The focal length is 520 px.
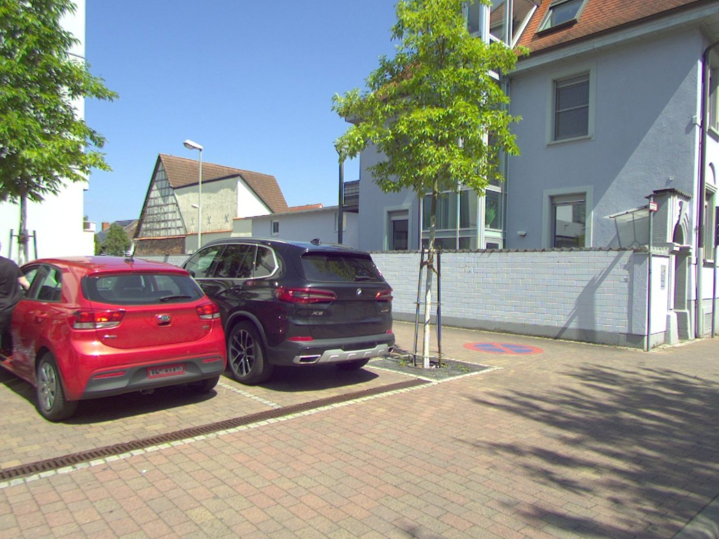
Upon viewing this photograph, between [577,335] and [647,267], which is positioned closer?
[647,267]

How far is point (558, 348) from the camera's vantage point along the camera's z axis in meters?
9.84

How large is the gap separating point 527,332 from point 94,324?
32.4ft

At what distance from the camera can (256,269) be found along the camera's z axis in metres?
6.38

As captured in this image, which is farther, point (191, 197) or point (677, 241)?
point (191, 197)

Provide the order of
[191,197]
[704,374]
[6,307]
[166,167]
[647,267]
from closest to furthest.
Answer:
[6,307] < [704,374] < [647,267] < [191,197] < [166,167]

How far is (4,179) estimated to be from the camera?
834 cm

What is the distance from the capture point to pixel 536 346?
10.1 m

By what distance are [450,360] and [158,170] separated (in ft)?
154

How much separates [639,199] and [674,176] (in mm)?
888

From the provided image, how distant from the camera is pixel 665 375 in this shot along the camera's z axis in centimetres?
764

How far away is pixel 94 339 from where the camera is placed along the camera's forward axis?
4.46 m

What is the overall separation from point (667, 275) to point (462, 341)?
460cm

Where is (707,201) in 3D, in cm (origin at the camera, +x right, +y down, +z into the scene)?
(836, -157, 1288)

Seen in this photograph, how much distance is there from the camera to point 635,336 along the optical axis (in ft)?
34.7

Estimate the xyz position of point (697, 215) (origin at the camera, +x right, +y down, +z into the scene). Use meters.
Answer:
(7.78, -1.20, 12.30)

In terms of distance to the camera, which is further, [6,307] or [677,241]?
[677,241]

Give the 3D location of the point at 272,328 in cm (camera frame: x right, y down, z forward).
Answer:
(-100, 65, 586)

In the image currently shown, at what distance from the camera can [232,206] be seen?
41.1 metres

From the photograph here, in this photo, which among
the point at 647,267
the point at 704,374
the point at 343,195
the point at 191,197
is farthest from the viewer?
the point at 191,197

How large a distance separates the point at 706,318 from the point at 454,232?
6.42 meters

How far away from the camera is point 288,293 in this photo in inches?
232

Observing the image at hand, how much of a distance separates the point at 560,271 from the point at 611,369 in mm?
4011
